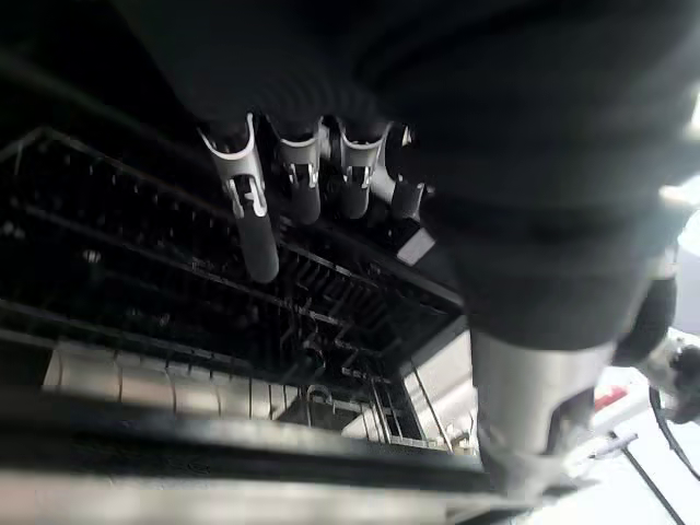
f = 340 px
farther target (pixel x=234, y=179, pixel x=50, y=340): pixel x=50, y=340
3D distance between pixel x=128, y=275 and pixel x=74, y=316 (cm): 7.1
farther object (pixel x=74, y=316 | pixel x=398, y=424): pixel x=398, y=424
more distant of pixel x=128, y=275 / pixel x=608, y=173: pixel x=128, y=275
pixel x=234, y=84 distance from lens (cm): 7.1
